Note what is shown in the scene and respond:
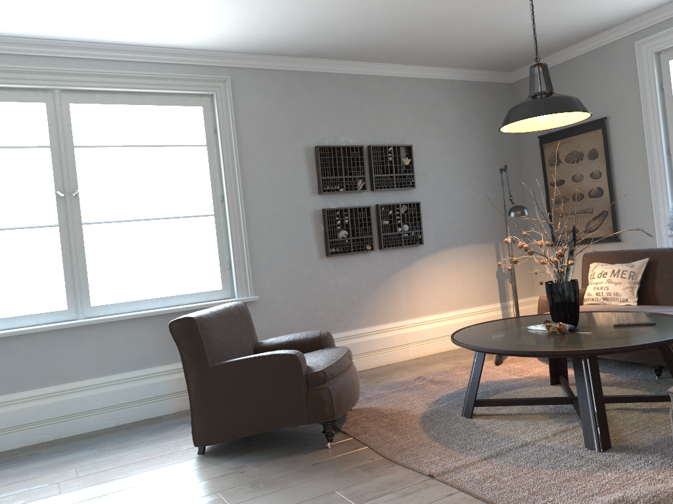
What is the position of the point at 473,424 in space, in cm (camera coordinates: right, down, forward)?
(77, 99, 328)

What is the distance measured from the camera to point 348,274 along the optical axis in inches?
203

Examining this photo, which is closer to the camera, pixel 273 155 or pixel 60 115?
pixel 60 115

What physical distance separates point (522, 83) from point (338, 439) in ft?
14.5

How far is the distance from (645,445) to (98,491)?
2650 millimetres

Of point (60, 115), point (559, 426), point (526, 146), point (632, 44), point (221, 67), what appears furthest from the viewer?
point (526, 146)

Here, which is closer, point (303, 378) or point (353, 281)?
point (303, 378)

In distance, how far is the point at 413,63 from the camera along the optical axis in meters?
5.48

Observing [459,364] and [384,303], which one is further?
[384,303]

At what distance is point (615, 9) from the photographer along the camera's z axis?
15.2 feet

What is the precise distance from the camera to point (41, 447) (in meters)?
3.79

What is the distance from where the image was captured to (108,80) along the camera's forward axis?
4.26 metres

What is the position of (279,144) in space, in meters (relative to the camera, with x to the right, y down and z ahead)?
(-0.48, -0.88, 4.90)

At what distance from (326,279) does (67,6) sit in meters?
2.77

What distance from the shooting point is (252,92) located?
4.81 metres

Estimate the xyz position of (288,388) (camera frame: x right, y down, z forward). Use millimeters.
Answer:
(-261, 756, 3144)

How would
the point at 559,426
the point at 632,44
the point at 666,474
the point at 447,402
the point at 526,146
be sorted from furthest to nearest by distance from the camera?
the point at 526,146, the point at 632,44, the point at 447,402, the point at 559,426, the point at 666,474

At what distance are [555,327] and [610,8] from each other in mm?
2845

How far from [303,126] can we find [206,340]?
93.8 inches

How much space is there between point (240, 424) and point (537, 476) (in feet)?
5.12

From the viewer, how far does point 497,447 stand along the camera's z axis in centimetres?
289

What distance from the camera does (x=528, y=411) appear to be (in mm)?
3399

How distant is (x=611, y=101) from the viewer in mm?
5232
